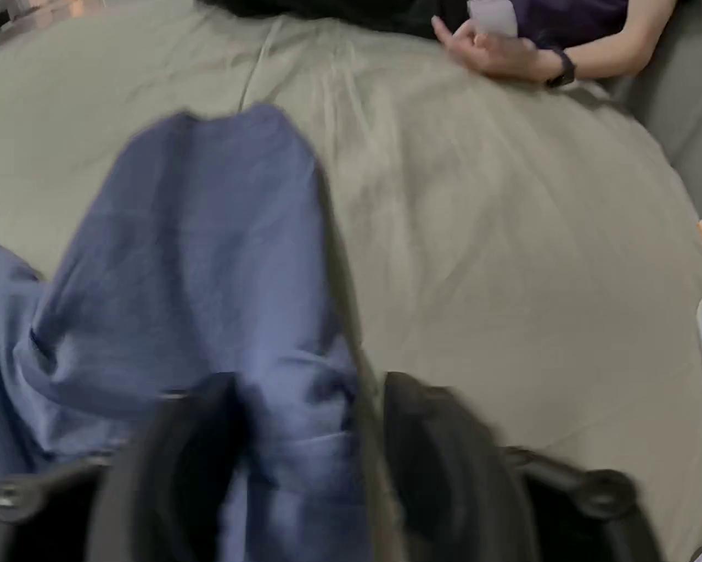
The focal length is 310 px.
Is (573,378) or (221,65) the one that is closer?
(573,378)

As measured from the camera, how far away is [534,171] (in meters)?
0.208

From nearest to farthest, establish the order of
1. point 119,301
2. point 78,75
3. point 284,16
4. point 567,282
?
point 119,301 → point 567,282 → point 78,75 → point 284,16

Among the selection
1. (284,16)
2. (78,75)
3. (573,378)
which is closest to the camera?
(573,378)

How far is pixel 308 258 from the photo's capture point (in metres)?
0.133

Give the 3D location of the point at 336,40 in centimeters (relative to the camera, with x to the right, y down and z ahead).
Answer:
(-0.9, -26.3, 27.6)

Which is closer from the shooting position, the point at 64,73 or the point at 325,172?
the point at 325,172

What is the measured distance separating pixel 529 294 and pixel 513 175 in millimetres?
96

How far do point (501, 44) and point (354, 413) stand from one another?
0.393 m

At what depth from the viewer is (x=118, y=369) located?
0.329ft

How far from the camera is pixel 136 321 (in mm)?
112

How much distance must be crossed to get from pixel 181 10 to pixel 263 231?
49.6cm

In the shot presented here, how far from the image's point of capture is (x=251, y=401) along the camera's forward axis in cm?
10.7

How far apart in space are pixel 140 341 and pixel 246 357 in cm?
4.7

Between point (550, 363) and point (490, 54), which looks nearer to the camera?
point (550, 363)

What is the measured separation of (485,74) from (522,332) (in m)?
0.307

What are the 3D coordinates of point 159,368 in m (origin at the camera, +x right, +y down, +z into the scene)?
(-0.075, 0.037, 0.107)

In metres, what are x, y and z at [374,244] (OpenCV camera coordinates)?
(0.012, -0.018, 0.153)

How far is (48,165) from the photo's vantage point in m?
0.141

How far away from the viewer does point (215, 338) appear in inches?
4.77

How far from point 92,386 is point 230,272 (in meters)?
0.081

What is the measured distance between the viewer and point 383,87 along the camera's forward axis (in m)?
0.232

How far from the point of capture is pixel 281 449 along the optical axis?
97 millimetres
